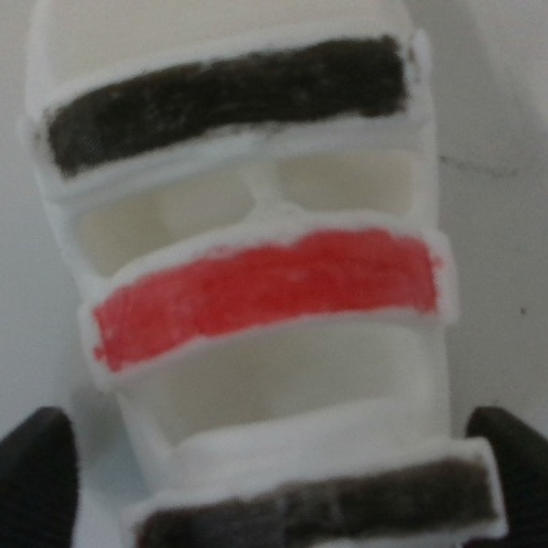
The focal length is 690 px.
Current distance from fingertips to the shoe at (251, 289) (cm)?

5.3 centimetres

